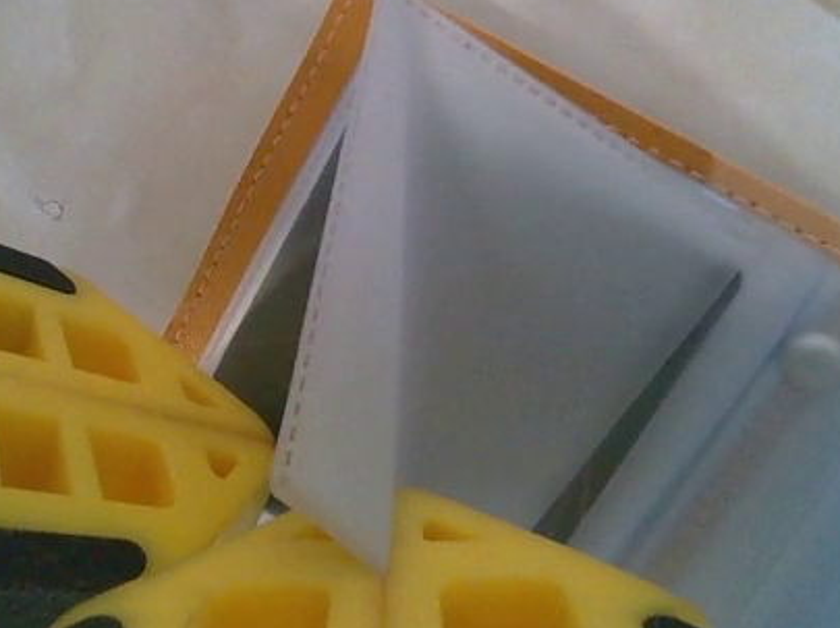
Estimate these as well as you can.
Question: Would sliding the card at <272, 320> leftward in the image start closing the horizontal gap to the translucent sleeve page at <496, 278>?
Answer: no

Question: Suppose a sheet of paper hides the photo's right half. Would most of the card at <272, 320> be hidden?
Answer: no

